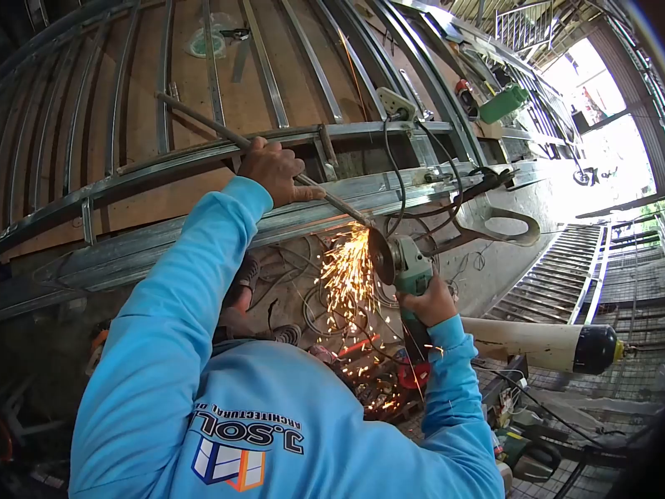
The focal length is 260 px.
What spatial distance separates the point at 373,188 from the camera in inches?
18.86

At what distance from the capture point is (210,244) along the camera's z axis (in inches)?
11.31

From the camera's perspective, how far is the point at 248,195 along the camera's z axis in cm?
35.3

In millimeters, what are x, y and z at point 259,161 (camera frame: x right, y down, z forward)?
(-110, -135, 364)

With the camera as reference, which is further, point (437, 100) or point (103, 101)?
point (437, 100)

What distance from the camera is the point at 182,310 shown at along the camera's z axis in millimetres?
238

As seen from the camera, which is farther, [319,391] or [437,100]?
[437,100]

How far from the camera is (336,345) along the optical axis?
4.034ft

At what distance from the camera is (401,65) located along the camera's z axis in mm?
681

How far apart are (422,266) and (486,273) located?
161.1cm

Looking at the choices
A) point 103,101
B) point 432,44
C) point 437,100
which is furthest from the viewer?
point 432,44

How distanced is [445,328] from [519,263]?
1930 millimetres

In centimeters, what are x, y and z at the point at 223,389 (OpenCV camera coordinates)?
(-11.3, 15.2, 22.6)

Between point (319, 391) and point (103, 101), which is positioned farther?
point (103, 101)

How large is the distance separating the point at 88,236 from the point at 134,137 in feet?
0.886

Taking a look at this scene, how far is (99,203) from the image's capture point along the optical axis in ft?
1.188

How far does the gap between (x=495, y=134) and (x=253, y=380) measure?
114.3 centimetres

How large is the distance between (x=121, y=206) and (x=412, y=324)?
64.5cm

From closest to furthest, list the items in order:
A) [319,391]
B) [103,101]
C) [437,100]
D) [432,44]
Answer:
[319,391], [103,101], [437,100], [432,44]

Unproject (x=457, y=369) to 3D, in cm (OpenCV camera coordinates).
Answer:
(21.4, 20.1, 36.0)

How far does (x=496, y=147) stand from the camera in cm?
86.3

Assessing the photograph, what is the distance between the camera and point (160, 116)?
13.98 inches

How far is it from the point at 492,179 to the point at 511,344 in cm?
89.5
